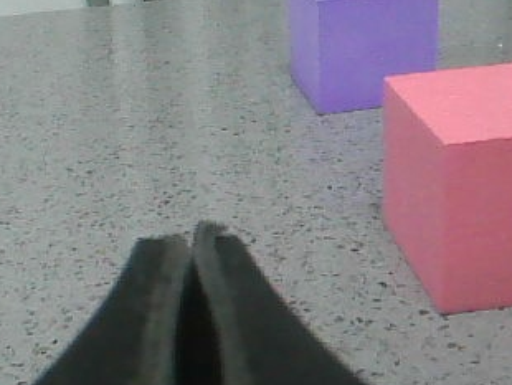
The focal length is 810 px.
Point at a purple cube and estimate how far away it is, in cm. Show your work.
Location: (360, 35)
Edge pixels: (289, 44), (438, 31)
Size in the image = √((438 - 289)² + (44 - 31)²) = 150 px
Actual size ≈ 8.0 cm
Depth = focal length · actual size / size in the image = 810 · 8.0 / 150 = 43.2 cm
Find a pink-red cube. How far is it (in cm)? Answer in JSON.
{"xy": [507, 180], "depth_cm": 23.7}
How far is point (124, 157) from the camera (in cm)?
37.9
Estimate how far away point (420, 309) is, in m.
0.255
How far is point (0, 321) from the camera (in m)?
0.268
